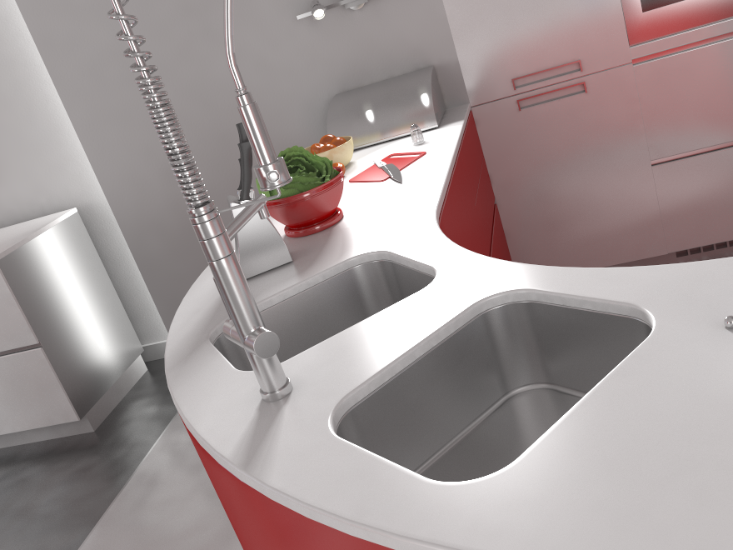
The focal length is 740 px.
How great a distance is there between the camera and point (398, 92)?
2651mm

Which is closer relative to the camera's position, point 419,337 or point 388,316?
point 419,337

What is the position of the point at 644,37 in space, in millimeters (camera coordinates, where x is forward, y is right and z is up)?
(2601, 988, 846)

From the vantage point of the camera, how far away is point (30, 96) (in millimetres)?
3384

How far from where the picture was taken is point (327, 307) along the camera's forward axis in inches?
62.6

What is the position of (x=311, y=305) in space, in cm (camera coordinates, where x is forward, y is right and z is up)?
(157, -12, -6)

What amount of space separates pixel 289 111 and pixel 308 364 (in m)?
1.96

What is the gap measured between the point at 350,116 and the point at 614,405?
78.6 inches

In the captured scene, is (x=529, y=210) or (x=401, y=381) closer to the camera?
(x=401, y=381)

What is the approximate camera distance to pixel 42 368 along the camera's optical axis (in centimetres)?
314

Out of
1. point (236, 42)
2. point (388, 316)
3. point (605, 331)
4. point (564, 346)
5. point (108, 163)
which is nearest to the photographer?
point (605, 331)

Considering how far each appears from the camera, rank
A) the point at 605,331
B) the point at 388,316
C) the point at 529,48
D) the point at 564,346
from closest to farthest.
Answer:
1. the point at 605,331
2. the point at 564,346
3. the point at 388,316
4. the point at 529,48

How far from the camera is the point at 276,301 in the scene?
154cm

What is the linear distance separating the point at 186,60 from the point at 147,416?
1531 millimetres

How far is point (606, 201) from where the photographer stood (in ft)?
9.41

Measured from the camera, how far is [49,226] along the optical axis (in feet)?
10.8

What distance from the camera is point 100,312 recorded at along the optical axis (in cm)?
351

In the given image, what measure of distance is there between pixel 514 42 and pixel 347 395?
6.60ft

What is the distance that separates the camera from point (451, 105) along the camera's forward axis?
2.83 metres

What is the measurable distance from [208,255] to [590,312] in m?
0.56

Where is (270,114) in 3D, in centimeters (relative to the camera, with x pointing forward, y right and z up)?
(298, -39, 65)

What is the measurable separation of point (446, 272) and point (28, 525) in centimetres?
218

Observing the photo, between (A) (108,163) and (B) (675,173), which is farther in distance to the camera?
(A) (108,163)
